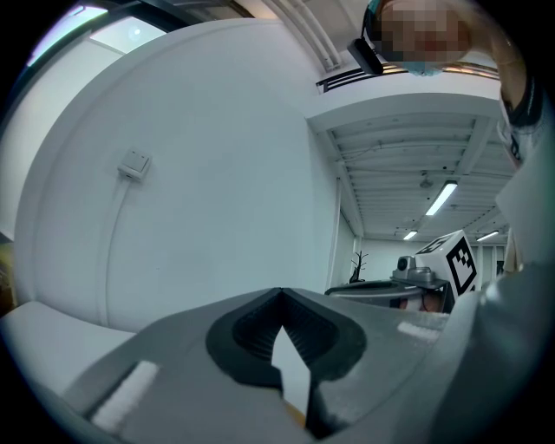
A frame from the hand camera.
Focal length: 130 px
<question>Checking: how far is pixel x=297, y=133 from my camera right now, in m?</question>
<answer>0.934 m.</answer>
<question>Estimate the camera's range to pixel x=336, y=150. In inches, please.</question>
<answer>55.8 in.</answer>
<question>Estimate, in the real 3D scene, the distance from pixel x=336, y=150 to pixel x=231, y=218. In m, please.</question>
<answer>1.548 m.</answer>
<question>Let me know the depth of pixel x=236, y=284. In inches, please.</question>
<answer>21.3 in.</answer>
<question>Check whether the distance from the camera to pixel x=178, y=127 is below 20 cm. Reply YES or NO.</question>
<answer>NO.</answer>
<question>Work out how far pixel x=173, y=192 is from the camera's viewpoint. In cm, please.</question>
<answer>35.1 cm.</answer>
